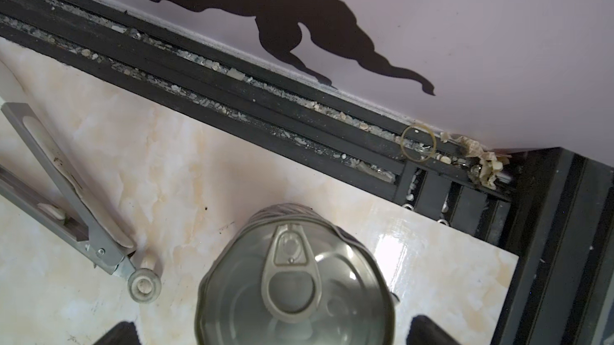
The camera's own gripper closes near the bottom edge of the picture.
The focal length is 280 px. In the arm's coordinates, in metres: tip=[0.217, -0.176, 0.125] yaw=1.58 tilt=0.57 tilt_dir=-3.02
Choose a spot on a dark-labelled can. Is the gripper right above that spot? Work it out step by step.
Dark-labelled can: at (294, 337)
Where the gripper would land: (271, 318)
Gap right in the picture ≈ 0.009 m
Gap up in the picture ≈ -0.007 m
Picture right, in the arm's axes = (cos(yaw), sin(yaw)) = (cos(1.58), sin(1.58)) = (-0.009, 1.000)
Picture up, in the arm's axes = (-sin(yaw), cos(yaw)) = (-1.000, -0.009)
Move = gap right × picture right + gap up × picture up = 0.009 × (-0.009, 1.000) + (-0.007) × (-1.000, -0.009) = (0.007, 0.009) m
Goal = tip + move = (0.217, -0.176) + (0.007, 0.009) = (0.224, -0.167) m
Distance to move = √(0.007² + 0.009²) = 0.011 m
Lined up (within 0.02 m)? 0.011 < 0.02, so yes
